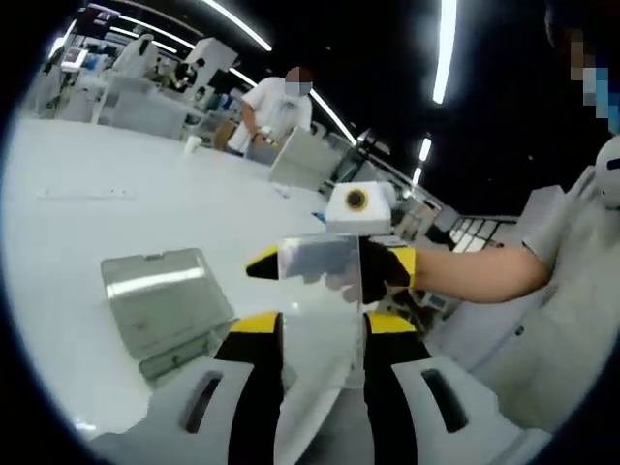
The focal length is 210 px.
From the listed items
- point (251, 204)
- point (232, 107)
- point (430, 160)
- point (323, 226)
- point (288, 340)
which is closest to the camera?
point (288, 340)

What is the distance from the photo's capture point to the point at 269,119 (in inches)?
51.26

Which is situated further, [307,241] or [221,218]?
[221,218]

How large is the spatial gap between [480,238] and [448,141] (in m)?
2.365

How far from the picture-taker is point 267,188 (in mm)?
1050

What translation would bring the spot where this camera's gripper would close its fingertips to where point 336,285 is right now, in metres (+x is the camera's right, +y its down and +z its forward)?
(0.012, -0.019, -0.021)

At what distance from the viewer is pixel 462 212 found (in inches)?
199.13

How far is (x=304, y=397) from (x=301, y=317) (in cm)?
23.8

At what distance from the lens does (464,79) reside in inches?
66.25

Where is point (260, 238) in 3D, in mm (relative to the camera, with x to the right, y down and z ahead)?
(-166, 39, 569)

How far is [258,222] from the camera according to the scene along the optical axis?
25.56 inches

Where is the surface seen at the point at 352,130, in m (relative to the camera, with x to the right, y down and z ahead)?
(0.858, -2.414, 4.811)

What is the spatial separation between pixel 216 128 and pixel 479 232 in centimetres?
572.9

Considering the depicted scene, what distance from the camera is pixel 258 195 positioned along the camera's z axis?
86.8 centimetres

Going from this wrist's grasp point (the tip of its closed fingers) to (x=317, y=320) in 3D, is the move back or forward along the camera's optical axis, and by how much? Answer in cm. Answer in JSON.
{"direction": "back", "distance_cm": 2.5}

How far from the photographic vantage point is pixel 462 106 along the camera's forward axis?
7.060 ft

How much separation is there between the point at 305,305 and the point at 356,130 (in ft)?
17.988

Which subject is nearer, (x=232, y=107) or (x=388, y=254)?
(x=388, y=254)

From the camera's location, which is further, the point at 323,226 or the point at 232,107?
the point at 232,107

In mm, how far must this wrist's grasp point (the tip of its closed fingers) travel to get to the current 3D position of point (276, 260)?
46

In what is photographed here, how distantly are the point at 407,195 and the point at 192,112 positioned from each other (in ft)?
16.788

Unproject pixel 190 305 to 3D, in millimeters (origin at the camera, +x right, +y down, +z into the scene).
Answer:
(-167, 105, 215)

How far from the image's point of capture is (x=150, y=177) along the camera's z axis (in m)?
0.443

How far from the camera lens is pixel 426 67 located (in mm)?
1977

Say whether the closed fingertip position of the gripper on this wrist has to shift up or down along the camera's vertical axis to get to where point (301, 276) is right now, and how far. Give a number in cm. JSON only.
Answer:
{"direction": "up", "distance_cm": 2.3}

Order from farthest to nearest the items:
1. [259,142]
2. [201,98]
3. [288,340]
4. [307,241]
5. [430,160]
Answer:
[430,160] > [201,98] > [259,142] > [307,241] > [288,340]

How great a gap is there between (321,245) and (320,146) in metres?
1.422
